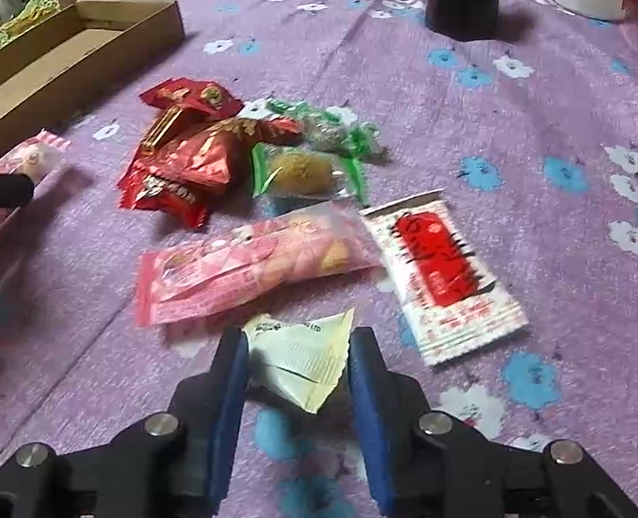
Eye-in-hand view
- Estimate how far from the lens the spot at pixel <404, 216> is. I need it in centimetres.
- Close to 17.5 centimetres.
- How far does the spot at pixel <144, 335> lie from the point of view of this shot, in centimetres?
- Maybe 16.3 centimetres.
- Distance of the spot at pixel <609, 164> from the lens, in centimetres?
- That's 19.2 centimetres.
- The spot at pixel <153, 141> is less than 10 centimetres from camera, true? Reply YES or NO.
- NO
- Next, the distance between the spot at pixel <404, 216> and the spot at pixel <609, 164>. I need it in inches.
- About 5.0 inches apart.
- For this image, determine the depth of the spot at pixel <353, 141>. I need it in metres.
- The depth is 0.209 metres.
